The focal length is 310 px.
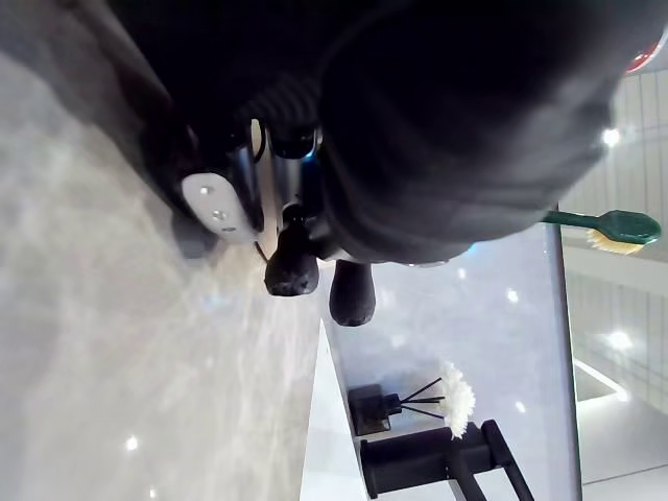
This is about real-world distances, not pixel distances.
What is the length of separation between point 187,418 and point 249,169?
0.069 meters

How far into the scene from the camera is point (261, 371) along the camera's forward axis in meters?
0.141

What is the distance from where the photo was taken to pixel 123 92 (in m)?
0.071

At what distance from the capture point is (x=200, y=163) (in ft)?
0.276

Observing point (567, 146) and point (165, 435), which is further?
point (165, 435)

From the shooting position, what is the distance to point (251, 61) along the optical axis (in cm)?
6.5

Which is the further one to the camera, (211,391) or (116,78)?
(211,391)

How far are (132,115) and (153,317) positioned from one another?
4.7cm

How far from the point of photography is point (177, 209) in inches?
3.49

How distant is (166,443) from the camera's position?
0.252 feet

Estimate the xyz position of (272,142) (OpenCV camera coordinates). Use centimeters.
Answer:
(-2.0, -3.5, 9.1)

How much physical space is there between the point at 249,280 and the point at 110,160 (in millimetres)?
77

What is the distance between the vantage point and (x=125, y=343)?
67 mm

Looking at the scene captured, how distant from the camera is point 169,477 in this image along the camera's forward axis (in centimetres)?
7.6

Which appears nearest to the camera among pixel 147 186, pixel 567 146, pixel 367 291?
pixel 567 146

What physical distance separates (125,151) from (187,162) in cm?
1.6

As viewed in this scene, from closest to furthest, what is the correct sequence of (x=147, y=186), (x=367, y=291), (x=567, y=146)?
(x=567, y=146) < (x=147, y=186) < (x=367, y=291)

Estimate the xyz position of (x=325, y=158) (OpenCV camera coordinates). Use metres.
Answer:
(-0.004, -0.024, 0.072)

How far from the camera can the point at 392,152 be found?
5.8cm

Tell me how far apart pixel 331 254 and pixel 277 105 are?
0.147 feet

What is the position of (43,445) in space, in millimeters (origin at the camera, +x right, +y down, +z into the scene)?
(-46, 27, 48)

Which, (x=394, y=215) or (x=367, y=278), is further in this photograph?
(x=367, y=278)

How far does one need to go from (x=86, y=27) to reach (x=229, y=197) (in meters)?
0.043
